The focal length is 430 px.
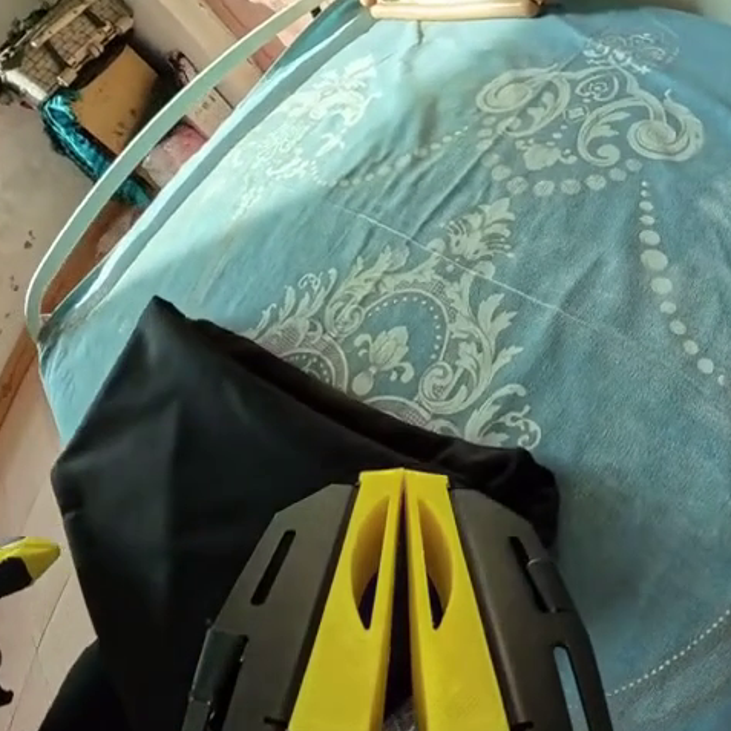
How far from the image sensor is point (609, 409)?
0.839 ft

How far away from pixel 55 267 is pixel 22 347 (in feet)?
8.783

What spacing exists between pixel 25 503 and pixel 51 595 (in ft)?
2.399

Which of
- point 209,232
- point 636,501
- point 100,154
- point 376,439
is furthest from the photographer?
point 100,154

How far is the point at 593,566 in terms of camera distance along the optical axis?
0.215 metres

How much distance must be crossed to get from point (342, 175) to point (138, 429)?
0.362m

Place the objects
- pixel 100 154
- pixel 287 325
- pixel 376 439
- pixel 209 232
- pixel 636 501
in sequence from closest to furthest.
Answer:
pixel 636 501
pixel 376 439
pixel 287 325
pixel 209 232
pixel 100 154

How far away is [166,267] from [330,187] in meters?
0.279

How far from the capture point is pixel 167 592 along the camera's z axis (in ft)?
0.995

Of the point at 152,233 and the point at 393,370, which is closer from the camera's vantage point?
the point at 393,370

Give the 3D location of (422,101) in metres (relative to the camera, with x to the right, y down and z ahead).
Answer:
(0.066, -0.347, 0.520)

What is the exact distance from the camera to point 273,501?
1.005 ft

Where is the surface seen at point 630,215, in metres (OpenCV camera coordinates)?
(0.213, -0.137, 0.316)

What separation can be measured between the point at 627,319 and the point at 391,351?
183 millimetres

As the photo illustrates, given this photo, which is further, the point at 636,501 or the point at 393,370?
the point at 393,370

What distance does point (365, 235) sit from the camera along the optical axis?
1.436 ft

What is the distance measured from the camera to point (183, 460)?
1.166 ft

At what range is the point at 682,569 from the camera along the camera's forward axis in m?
0.189

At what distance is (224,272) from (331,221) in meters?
0.152

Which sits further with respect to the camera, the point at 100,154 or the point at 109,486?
the point at 100,154

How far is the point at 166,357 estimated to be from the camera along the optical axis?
1.354 ft

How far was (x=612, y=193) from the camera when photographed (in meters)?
0.333

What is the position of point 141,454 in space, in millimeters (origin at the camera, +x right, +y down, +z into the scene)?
(-217, 75, 381)
